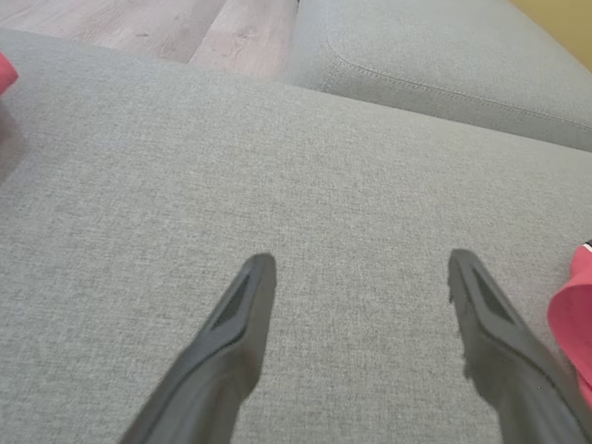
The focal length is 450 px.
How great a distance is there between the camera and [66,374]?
0.554 ft

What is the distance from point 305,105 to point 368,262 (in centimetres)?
18.1

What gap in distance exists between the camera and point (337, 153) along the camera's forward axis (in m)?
0.307

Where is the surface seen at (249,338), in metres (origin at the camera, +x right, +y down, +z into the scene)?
(-0.008, 0.022, 0.085)

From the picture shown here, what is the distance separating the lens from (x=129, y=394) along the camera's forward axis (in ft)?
0.544

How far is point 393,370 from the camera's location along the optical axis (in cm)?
18.5

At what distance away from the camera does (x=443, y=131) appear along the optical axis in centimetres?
38.2

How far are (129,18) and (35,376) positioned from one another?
145.0 centimetres

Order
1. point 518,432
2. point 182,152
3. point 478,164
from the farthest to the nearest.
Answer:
point 478,164
point 182,152
point 518,432

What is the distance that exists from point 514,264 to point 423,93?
0.405 metres

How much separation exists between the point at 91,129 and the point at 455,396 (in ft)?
0.815

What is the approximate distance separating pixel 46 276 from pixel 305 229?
11.7cm

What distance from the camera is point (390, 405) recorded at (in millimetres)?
175

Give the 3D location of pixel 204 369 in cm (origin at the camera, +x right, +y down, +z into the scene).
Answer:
(-1.5, 2.5, 7.7)

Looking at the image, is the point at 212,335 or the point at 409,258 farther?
the point at 409,258

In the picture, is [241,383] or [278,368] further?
[278,368]

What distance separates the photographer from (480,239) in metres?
0.257

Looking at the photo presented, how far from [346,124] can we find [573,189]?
192 millimetres

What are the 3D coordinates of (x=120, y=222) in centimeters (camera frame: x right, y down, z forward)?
(-8.2, 0.0, 22.5)

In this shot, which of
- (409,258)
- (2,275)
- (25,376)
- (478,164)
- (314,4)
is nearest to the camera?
(25,376)

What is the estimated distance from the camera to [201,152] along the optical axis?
28.0cm

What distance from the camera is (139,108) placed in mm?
310

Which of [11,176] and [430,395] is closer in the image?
[430,395]
